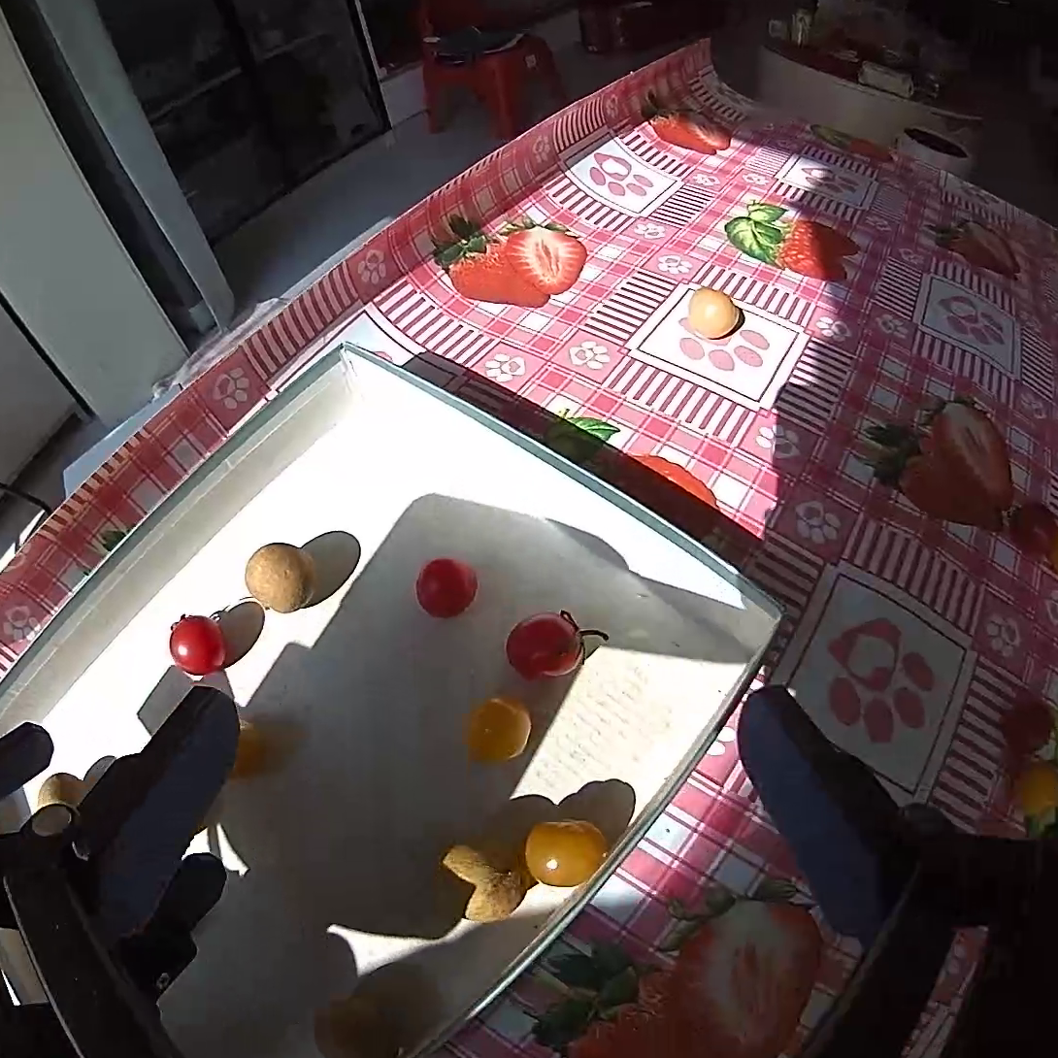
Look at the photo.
The camera depth at the yellow fruit at [498, 724] is 170 millimeters.
distance from the yellow fruit at [498, 724] to the brown fruit at [277, 576] is roughly 93 millimeters
The breadth of the yellow fruit at [498, 724] is about 19 millimeters.
